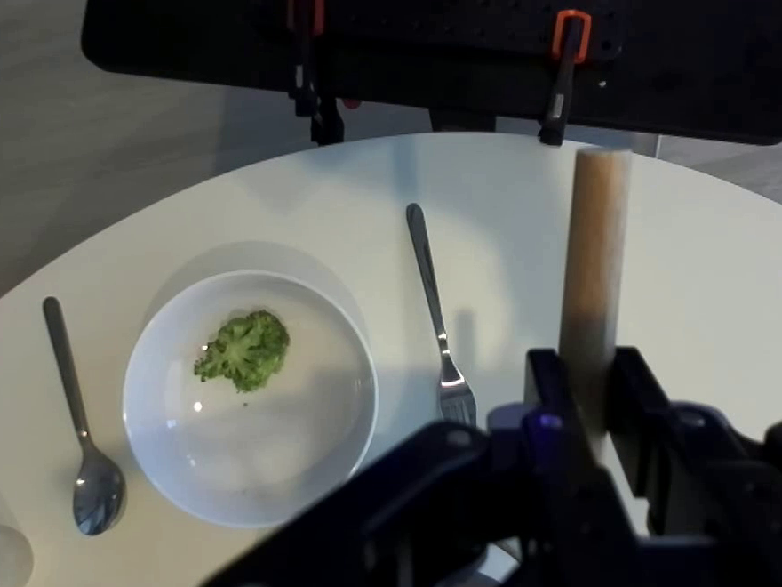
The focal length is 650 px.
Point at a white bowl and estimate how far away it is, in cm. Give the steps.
Location: (242, 454)
Opposite edges: (141, 467), (355, 324)
Apparent size = sqrt((355 - 141)**2 + (467 - 324)**2) = 257 px
Real size ~ 17.8 cm
Depth = focal length * real size / apparent size = 650 * 17.8 / 257 = 45.0 cm
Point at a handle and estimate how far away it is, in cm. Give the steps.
Location: (52, 309)
Opposite edges: (49, 297), (86, 445)
Apparent size = sqrt((86 - 49)**2 + (445 - 297)**2) = 153 px
Real size ~ 12.1 cm
Depth = focal length * real size / apparent size = 650 * 12.1 / 153 = 51.4 cm
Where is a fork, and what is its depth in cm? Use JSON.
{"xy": [455, 394], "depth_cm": 50.3}
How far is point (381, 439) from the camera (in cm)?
50.3
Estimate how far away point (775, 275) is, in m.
0.510
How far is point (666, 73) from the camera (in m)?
0.540
